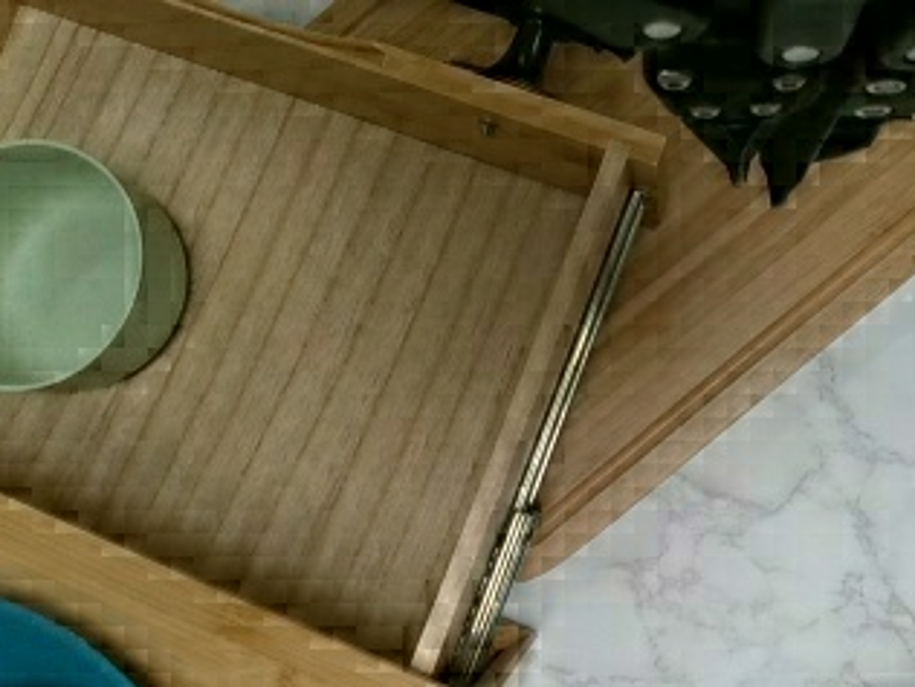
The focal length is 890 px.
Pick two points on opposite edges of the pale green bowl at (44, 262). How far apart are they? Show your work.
Actual size ≈ 10.5 cm
Edges: (75, 149), (75, 384)
Size in the image = 384 - 149 = 235 px
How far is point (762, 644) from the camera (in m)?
0.432
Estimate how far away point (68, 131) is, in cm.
45.9
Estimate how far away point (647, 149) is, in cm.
34.1
